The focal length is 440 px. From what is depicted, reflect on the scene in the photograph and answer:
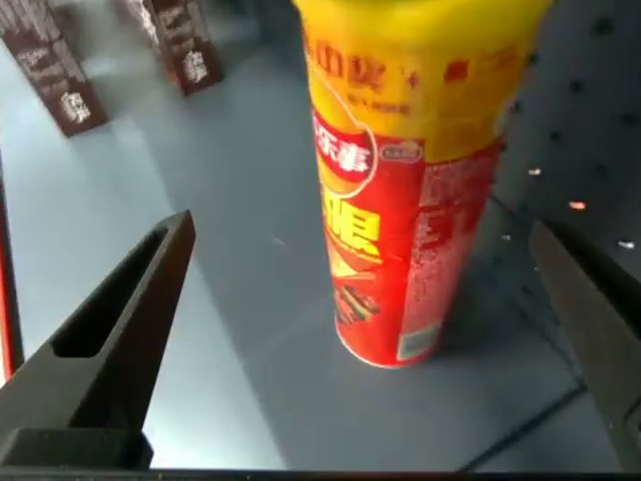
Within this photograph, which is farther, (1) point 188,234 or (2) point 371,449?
(2) point 371,449

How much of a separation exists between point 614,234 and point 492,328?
0.097 m

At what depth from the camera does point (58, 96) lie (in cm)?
37.5

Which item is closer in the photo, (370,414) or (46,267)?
(370,414)

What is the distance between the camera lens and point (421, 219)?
150 millimetres

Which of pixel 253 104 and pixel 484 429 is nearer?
pixel 484 429

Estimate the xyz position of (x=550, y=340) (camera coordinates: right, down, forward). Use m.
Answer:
(0.138, 0.059, 0.255)

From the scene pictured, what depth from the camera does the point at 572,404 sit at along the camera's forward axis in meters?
0.235

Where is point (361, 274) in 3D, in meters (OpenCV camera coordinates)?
(0.018, 0.014, 0.186)

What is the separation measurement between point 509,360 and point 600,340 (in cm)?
18.1

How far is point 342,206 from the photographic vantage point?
15.9cm

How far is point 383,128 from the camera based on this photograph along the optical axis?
0.397 feet

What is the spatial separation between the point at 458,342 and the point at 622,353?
0.623ft

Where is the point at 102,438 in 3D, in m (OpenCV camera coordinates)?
(-0.031, 0.028, 0.063)

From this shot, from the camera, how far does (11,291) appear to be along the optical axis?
0.312 meters

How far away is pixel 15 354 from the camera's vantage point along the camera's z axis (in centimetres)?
28.3

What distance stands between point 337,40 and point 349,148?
0.116ft

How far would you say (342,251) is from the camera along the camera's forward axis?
0.183 meters

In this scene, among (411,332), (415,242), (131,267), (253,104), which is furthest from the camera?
(253,104)

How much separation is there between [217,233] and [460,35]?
0.848 ft

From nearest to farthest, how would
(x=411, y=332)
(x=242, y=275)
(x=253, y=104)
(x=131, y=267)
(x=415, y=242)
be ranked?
(x=131, y=267), (x=415, y=242), (x=411, y=332), (x=242, y=275), (x=253, y=104)

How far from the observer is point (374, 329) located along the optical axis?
22.2 cm

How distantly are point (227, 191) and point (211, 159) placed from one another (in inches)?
1.65
